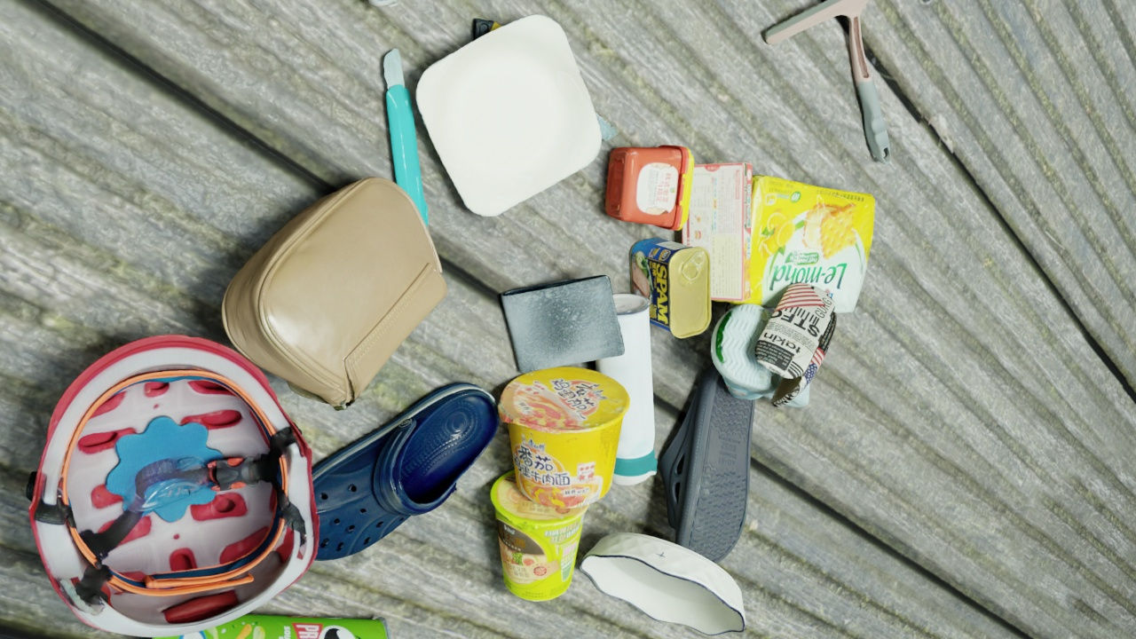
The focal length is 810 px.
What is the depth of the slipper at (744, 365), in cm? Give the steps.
Edge pixels: (739, 304), (796, 408)
Real span across the line of sight ≈ 14.7 cm
Apparent span = sqrt((796 - 739)^2 + (408 - 304)^2) = 119 px
Depth = focal length * real span / apparent span = 810 * 14.7 / 119 = 100.1 cm
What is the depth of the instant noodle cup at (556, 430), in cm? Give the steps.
Edge pixels: (563, 367), (563, 510)
Real span across the line of sight ≈ 15.6 cm
Apparent span = 510 - 367 = 143 px
Depth = focal length * real span / apparent span = 810 * 15.6 / 143 = 88.4 cm
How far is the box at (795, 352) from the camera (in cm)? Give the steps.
Edge pixels: (829, 293), (771, 402)
Real span across the line of sight ≈ 14.4 cm
Apparent span = sqrt((829 - 771)^2 + (402 - 293)^2) = 123 px
Depth = focal length * real span / apparent span = 810 * 14.4 / 123 = 94.8 cm
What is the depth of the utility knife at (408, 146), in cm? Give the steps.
Edge pixels: (397, 48), (422, 219)
Real span across the line of sight ≈ 16.5 cm
Apparent span = sqrt((422 - 397)^2 + (219 - 48)^2) = 173 px
Depth = focal length * real span / apparent span = 810 * 16.5 / 173 = 77.3 cm
